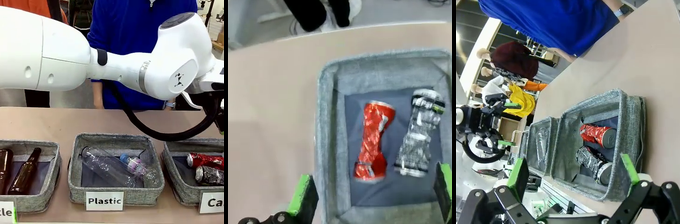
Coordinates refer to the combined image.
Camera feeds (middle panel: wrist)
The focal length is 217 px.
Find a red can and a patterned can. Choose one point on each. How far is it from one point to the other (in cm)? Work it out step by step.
Red can: pixel (371, 148), depth ≈ 32.3 cm
Patterned can: pixel (419, 133), depth ≈ 30.9 cm
Difference in the image plane ≈ 7.5 cm
Depth difference = 32.3 - 30.9 = 1.4 cm
Total distance = √(difference in the image plane² + depth difference²) = √(7.5² + 1.4²) = 7.6 cm
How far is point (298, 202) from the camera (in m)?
0.116
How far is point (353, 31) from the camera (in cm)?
43.0
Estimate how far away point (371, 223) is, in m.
0.326
